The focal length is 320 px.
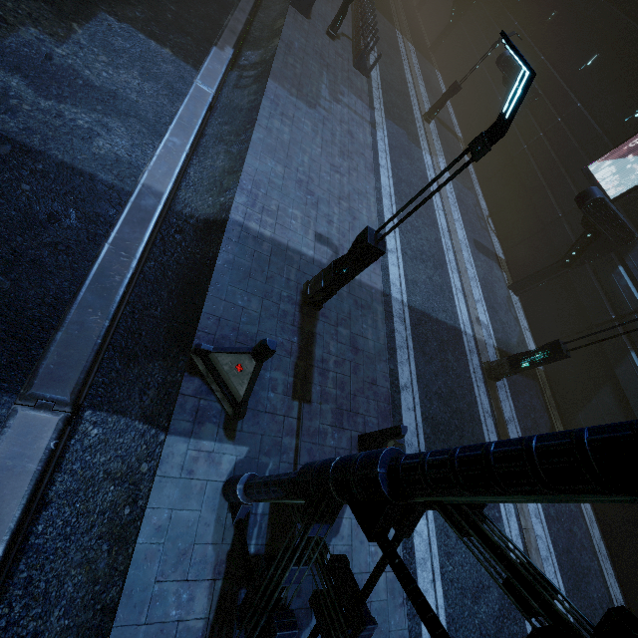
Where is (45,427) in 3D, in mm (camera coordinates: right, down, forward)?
(-3917, 1548, 4566)

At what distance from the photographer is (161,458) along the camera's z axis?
489 centimetres

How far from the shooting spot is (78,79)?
830cm

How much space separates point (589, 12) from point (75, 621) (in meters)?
31.9

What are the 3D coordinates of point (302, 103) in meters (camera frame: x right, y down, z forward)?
(-0.63, -8.31, 12.28)

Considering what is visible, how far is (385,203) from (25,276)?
11101 millimetres

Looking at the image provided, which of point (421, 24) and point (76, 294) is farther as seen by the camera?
point (421, 24)

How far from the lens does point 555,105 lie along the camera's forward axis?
18.2 metres

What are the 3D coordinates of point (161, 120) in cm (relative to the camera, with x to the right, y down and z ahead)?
(-459, -582, 933)

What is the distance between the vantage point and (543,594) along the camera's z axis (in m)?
2.28

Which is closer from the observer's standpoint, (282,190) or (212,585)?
(212,585)

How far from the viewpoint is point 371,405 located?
771cm

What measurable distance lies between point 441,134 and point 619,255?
43.9 feet

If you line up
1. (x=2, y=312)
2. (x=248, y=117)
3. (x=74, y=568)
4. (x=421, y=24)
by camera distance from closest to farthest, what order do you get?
(x=74, y=568) < (x=2, y=312) < (x=248, y=117) < (x=421, y=24)

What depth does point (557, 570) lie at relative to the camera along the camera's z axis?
29.5 ft

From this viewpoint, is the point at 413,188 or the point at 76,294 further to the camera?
the point at 413,188

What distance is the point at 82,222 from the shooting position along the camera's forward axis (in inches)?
268

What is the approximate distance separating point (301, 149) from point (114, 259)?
7418 millimetres

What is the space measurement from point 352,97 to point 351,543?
17.6 metres

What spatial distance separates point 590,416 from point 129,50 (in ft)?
67.4

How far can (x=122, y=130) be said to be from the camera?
8.39 m

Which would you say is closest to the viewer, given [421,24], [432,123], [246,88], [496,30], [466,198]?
[246,88]

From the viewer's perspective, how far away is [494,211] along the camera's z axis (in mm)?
19578
